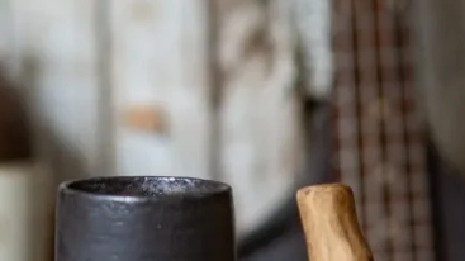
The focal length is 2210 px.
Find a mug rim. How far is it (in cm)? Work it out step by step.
Pixel: (141, 183)
Edge pixels: (60, 186), (231, 189)
Size in the image = √((231 - 60)² + (189 - 186)²) = 171 px
True size ≈ 8.0 cm
Distance from the camera = focal length · true size / size in the image = 2210 · 8.0 / 171 = 103.4 cm
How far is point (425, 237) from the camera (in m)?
1.451
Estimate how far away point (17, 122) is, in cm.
146.4
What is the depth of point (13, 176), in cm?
145.0
